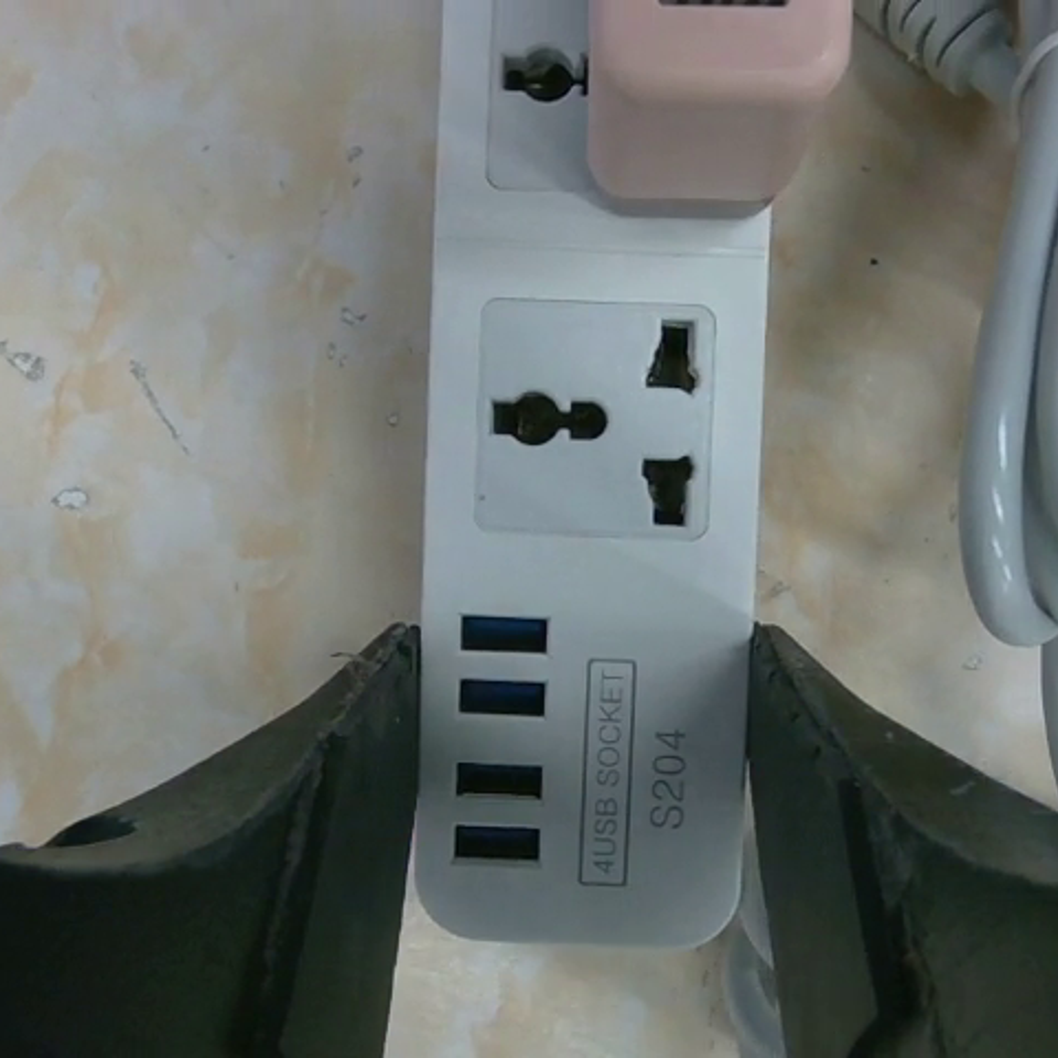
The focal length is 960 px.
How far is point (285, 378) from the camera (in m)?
0.167
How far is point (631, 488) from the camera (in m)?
0.137
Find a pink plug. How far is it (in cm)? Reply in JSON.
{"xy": [717, 71], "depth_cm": 9.4}
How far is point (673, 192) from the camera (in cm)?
12.0
